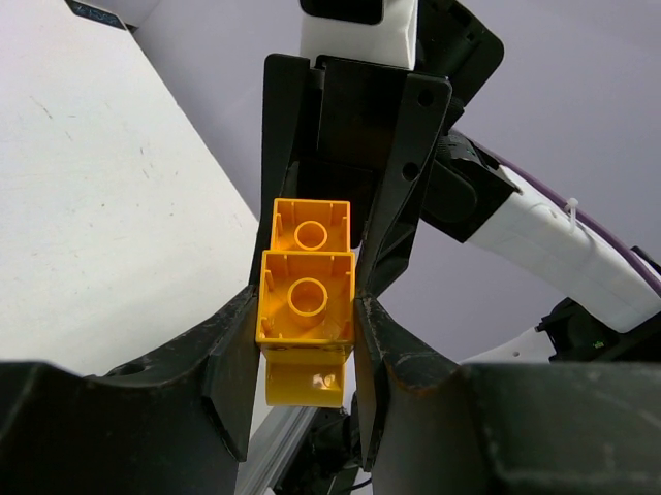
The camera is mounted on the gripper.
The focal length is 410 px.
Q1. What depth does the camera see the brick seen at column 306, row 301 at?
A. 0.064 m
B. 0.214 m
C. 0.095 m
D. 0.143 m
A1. D

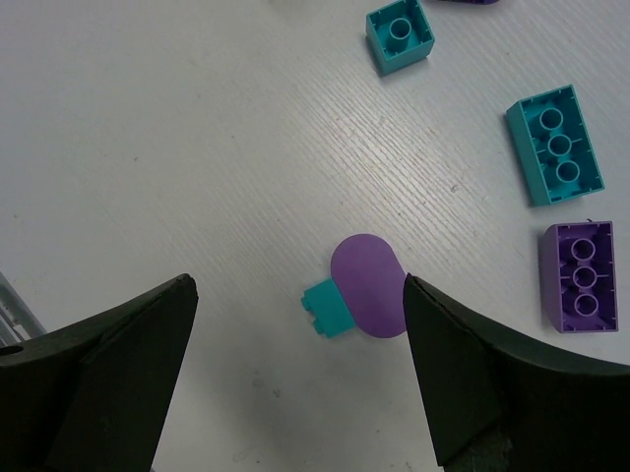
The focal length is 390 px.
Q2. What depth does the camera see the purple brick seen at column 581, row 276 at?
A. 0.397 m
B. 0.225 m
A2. B

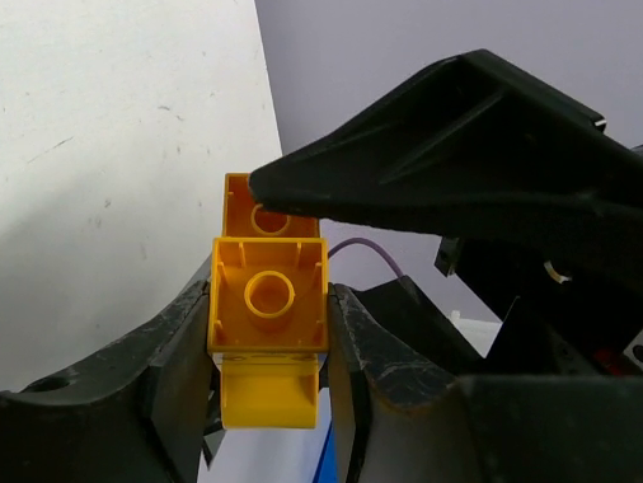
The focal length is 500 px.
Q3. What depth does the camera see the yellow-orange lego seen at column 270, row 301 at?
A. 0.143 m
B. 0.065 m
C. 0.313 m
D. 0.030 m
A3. A

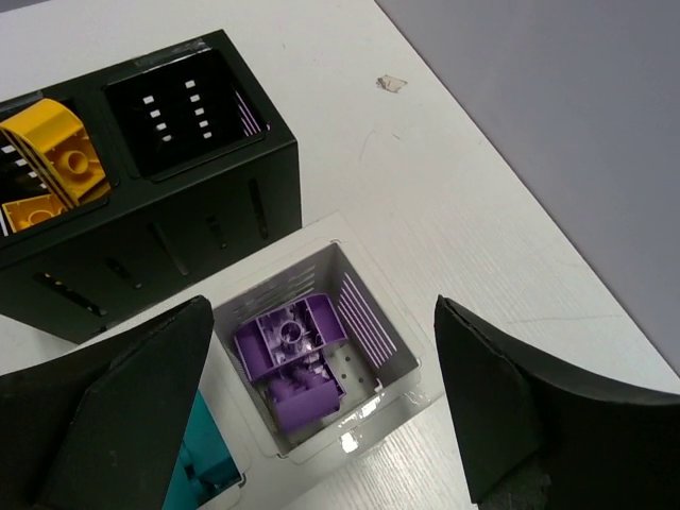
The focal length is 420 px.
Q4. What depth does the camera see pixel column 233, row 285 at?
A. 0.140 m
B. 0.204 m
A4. B

